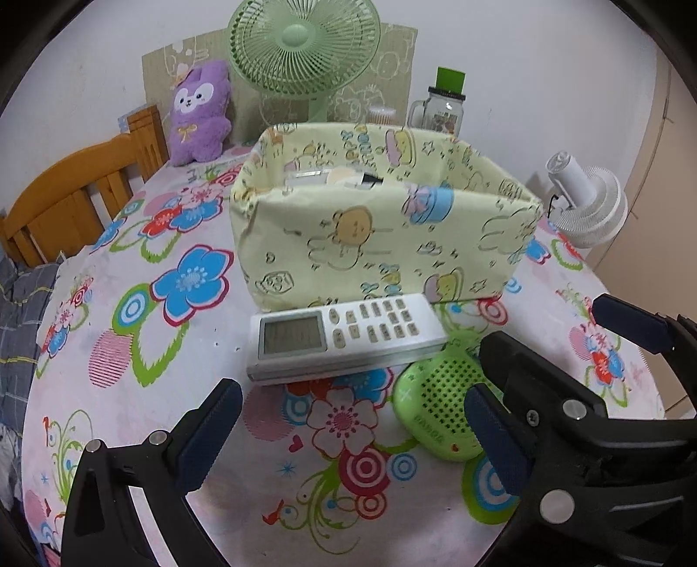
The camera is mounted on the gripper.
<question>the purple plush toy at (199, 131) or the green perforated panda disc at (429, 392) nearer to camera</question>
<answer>The green perforated panda disc is in front.</answer>
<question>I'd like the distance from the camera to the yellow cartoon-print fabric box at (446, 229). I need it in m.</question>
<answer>It's roughly 0.14m from the lens.</answer>
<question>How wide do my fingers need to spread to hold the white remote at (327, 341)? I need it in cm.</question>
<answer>4cm or so.</answer>
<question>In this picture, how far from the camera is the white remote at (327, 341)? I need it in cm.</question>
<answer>The depth is 15cm.</answer>
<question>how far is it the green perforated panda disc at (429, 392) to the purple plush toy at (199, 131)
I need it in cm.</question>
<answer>53cm</answer>
